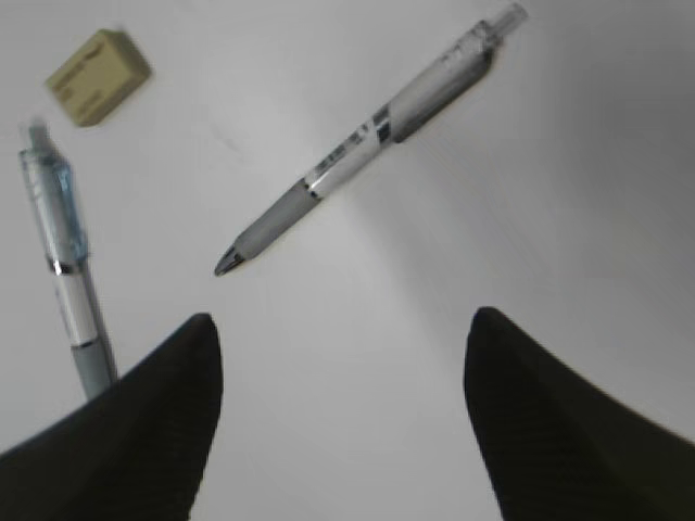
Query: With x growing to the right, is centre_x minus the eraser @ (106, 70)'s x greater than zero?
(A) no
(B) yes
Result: (B)
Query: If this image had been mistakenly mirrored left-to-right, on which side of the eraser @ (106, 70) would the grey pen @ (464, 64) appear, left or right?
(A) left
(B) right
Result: (A)
